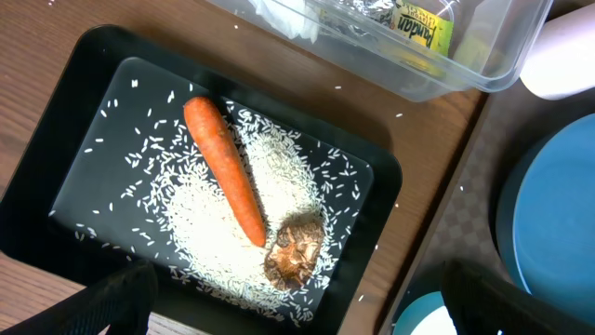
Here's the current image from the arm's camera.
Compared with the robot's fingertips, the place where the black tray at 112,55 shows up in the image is higher.
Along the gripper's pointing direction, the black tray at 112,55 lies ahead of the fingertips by 19.6 cm.
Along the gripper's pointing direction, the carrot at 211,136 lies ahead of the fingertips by 15.8 cm.
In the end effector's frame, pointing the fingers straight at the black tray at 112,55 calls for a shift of 15.7 cm to the left and 4.7 cm up.
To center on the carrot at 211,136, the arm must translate left.
